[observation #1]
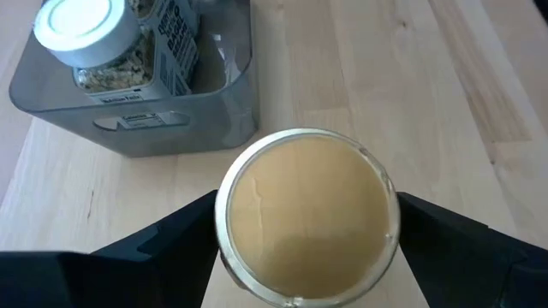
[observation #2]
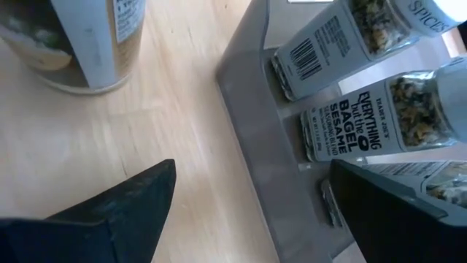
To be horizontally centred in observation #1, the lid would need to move right.
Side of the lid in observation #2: right.
